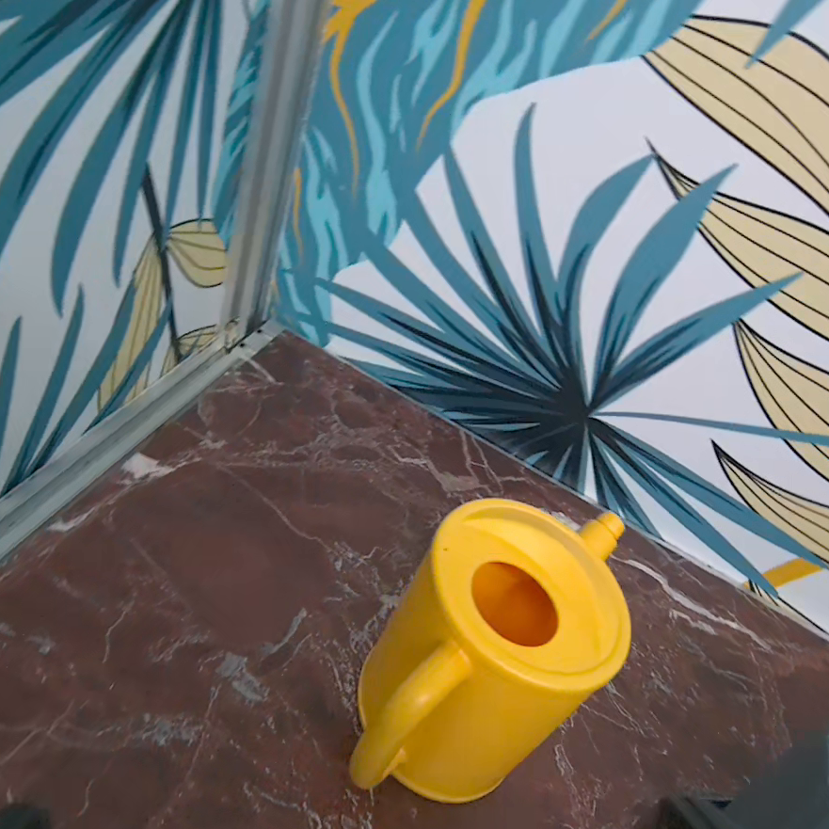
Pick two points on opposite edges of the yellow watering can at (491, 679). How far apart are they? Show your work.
Actual size ≈ 14.2 cm
Opposite edges: (477, 798), (514, 503)
Size in pixels = sqrt((514 - 477)^2 + (798 - 503)^2) = 297 px
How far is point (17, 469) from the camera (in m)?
0.43
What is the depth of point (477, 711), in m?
0.27
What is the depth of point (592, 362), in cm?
50.5
